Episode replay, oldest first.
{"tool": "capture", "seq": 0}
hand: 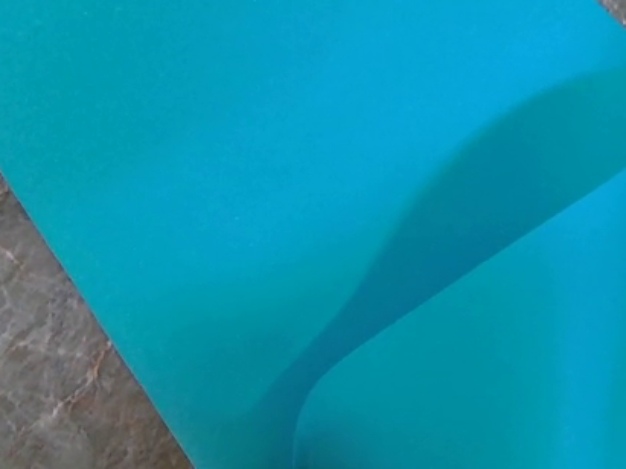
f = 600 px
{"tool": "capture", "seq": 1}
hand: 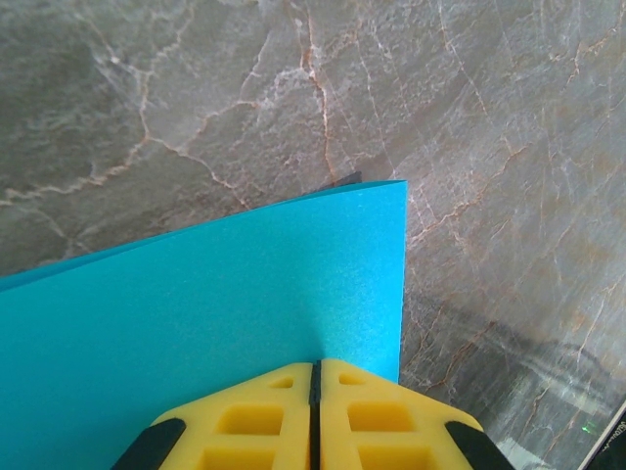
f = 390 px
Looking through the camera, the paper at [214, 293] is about 69 mm away.
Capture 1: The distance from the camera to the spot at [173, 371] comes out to 69 mm.
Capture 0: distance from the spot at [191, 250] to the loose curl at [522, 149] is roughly 56 mm
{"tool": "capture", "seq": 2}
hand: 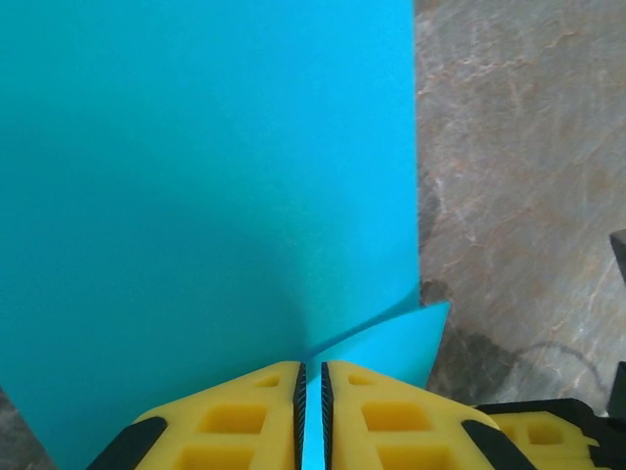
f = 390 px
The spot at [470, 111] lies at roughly 115 mm from the camera.
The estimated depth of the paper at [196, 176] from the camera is 71 mm.
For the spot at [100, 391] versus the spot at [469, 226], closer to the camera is the spot at [100, 391].
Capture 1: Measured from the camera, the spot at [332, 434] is 59 mm away.
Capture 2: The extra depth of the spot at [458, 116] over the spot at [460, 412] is 47 mm.
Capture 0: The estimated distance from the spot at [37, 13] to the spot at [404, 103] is 59 mm.
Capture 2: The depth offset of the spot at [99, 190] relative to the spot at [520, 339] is -117 mm.
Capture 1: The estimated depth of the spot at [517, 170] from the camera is 125 mm.
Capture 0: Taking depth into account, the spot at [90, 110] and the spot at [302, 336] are 48 mm apart.
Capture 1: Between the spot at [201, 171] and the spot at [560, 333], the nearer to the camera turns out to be the spot at [201, 171].
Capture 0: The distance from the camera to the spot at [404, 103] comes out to 98 mm.
